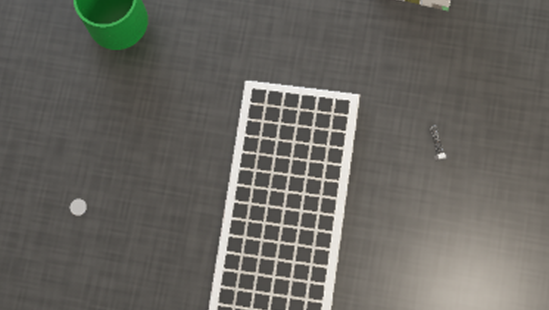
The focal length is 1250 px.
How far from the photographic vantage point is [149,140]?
1417 mm

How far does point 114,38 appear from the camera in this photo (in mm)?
1408

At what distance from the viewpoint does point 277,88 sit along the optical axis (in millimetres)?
1408

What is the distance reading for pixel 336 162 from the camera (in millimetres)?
1381

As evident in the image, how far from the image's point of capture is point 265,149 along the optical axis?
54.70 inches

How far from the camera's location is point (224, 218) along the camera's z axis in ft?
4.519

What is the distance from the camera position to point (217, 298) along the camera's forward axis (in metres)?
1.356

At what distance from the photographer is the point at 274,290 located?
1.352 m
